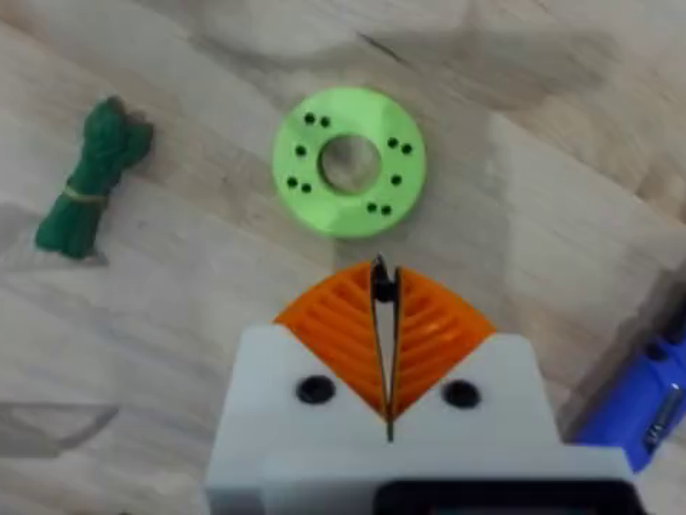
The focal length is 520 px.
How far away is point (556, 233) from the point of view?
32.8 centimetres

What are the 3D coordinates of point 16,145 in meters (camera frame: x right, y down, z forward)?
(-0.192, -0.066, 0.320)

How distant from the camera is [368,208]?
0.308 m

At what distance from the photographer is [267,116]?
31.0 centimetres

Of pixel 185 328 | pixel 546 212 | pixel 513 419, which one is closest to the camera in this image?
pixel 513 419

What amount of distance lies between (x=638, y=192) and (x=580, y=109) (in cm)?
6.6

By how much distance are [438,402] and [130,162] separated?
251mm

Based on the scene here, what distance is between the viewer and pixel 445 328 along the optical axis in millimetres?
166

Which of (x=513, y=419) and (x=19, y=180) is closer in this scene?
(x=513, y=419)

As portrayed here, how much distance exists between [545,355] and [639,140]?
0.503ft

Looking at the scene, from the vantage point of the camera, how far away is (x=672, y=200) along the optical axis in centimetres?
31.9

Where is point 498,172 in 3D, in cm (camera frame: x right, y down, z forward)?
(9.6, -5.3, 31.7)

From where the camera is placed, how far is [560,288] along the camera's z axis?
13.40 inches

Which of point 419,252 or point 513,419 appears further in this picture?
point 419,252

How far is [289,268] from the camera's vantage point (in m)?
0.341

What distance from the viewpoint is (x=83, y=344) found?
36.2 cm

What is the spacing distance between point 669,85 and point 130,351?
38.1cm

